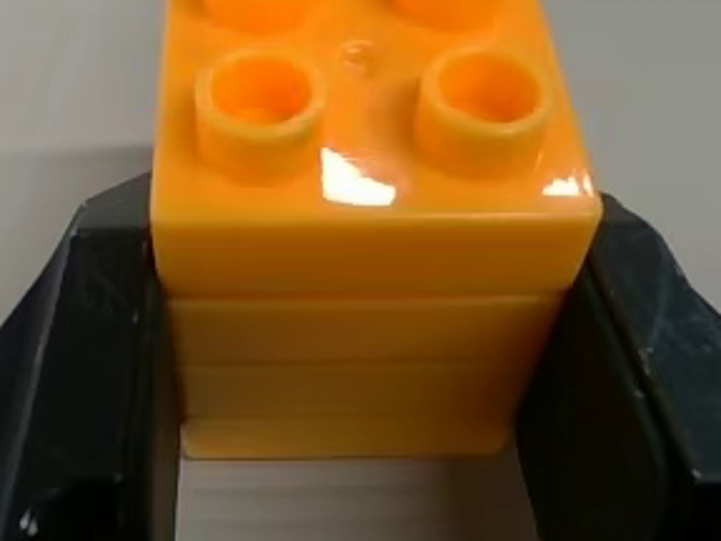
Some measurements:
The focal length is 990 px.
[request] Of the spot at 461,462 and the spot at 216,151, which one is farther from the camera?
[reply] The more distant is the spot at 461,462.
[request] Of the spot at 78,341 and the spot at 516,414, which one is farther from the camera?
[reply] The more distant is the spot at 516,414.
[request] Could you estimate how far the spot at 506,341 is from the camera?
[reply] Approximately 0.082 m.
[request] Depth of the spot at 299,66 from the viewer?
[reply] Around 0.071 m.
